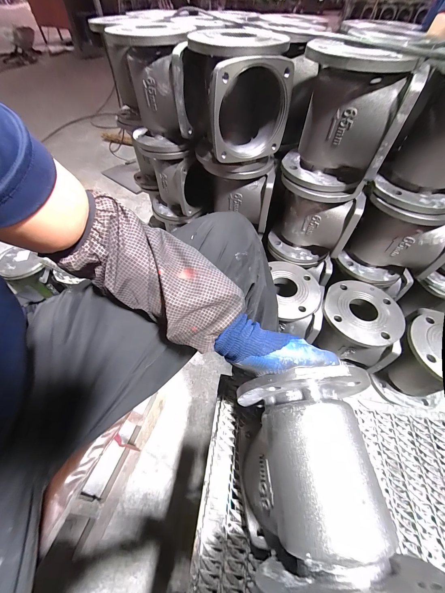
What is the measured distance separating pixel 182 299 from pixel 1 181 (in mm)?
164

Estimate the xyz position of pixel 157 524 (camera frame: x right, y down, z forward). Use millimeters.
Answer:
(-131, 465, 476)

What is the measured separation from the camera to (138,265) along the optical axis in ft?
0.826

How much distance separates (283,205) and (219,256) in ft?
1.617

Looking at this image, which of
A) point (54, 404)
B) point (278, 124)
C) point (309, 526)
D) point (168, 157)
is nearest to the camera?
point (309, 526)

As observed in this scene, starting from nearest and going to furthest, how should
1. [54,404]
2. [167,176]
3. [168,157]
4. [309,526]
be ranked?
1. [309,526]
2. [54,404]
3. [168,157]
4. [167,176]

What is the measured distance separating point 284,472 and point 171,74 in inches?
26.02

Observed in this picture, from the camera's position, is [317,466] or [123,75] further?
[123,75]

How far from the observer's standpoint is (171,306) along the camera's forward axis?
253 mm

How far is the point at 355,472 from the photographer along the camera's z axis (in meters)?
0.239

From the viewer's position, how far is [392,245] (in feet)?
1.734

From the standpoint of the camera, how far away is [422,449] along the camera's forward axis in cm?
38.9

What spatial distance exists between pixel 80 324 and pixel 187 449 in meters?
0.428

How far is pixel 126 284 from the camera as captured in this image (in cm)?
26.2

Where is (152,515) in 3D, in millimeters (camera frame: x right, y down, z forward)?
(-145, 454, 487)

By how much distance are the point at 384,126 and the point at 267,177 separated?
232 millimetres

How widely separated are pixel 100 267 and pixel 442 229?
63.1 cm

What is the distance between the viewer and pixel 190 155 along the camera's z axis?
0.586 metres

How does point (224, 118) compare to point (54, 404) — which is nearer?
point (54, 404)

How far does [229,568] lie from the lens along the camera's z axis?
12.21 inches

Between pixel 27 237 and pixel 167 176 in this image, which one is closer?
pixel 27 237

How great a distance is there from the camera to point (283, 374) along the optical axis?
0.271 metres

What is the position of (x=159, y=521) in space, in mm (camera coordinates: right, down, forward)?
(-129, 460, 480)
